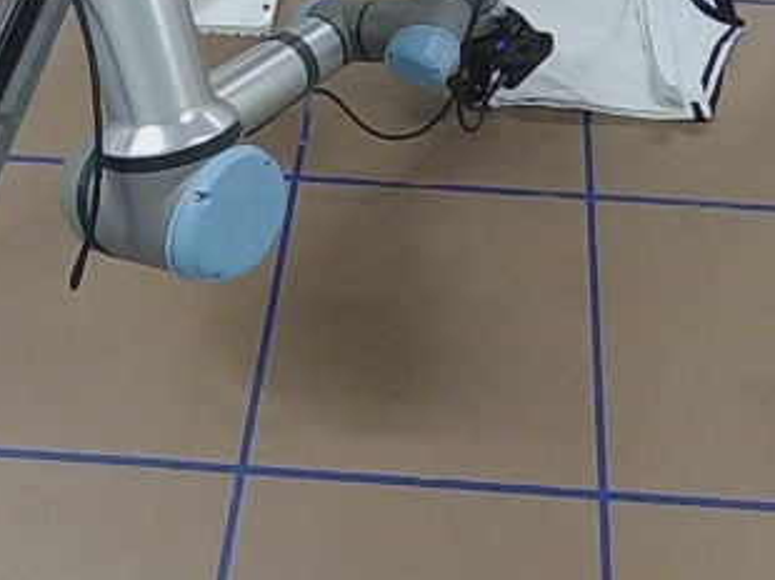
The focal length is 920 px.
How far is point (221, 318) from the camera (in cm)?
113.5
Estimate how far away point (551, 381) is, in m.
1.09
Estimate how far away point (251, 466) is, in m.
1.03
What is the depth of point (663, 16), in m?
1.43
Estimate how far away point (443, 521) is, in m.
0.99
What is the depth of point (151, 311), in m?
1.14
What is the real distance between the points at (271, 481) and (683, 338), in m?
0.52
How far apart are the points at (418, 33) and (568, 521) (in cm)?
55.4
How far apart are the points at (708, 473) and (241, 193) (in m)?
0.62
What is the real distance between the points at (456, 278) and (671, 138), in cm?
38.6
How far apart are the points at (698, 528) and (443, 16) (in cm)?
62.2
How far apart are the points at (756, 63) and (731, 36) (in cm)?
5.8
